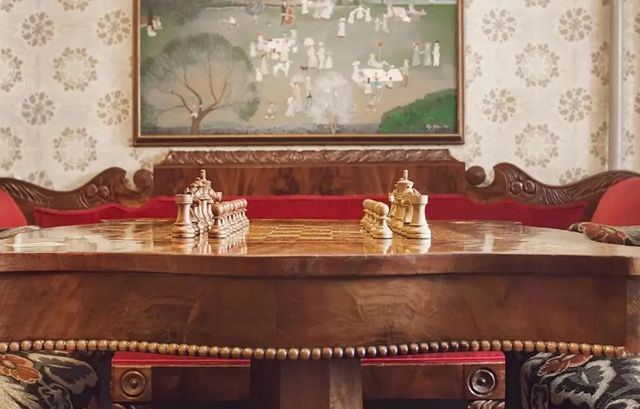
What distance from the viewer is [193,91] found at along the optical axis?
334 centimetres

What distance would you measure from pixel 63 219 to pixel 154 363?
1.11 meters

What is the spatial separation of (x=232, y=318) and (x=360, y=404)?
53 cm

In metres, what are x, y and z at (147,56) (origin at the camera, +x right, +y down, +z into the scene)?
(-0.74, -0.64, 3.33)

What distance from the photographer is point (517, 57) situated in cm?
339

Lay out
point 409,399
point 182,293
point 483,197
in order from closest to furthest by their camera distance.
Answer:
point 182,293 < point 409,399 < point 483,197

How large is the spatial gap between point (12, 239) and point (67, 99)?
2228 millimetres

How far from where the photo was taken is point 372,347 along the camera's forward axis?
95 cm

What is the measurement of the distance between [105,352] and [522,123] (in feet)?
7.76

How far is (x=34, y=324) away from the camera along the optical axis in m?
0.98

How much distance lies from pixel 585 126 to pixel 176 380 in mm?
2118

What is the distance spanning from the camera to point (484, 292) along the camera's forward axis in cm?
99

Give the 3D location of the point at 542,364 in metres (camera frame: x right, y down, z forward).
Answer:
(0.42, 0.30, 1.44)

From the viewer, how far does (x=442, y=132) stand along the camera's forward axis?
3.36 metres

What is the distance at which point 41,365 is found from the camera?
1.41 meters

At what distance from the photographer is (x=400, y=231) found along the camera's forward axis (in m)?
1.36

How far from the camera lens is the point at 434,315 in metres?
0.98

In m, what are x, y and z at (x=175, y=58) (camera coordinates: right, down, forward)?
(-0.62, -0.63, 3.33)

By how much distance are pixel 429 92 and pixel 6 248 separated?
2.55 metres

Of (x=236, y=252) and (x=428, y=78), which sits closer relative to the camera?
(x=236, y=252)

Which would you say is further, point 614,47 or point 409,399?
point 614,47

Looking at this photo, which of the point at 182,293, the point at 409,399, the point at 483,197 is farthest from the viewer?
the point at 483,197
